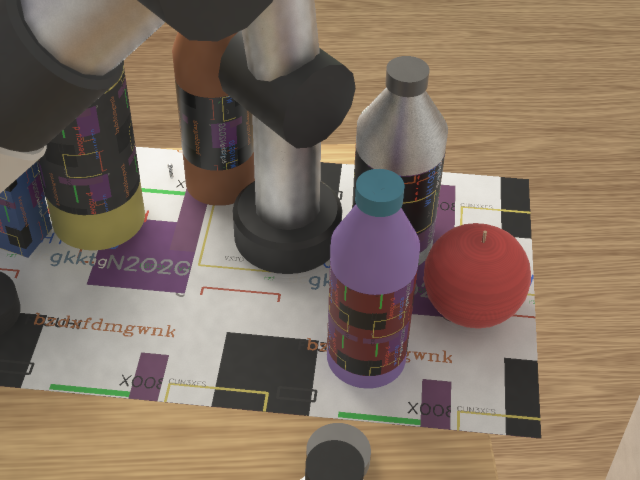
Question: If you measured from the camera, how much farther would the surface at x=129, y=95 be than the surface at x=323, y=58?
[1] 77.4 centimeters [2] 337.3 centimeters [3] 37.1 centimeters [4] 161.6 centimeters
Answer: 4

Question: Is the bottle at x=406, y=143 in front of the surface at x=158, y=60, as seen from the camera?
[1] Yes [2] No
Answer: 1

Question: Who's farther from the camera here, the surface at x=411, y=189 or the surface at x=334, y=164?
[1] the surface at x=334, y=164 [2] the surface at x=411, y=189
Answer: 1

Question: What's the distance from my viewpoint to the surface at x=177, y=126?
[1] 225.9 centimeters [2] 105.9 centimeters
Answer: 1

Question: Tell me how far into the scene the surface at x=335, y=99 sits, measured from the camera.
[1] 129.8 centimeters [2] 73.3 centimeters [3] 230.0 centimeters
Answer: 2

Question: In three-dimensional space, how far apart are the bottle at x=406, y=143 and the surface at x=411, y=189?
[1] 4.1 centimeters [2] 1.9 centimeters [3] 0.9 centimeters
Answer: 1

